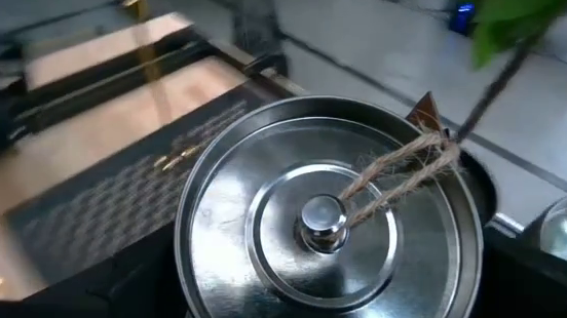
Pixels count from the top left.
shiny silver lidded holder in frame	Y
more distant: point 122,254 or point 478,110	point 478,110
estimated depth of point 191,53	0.589 m
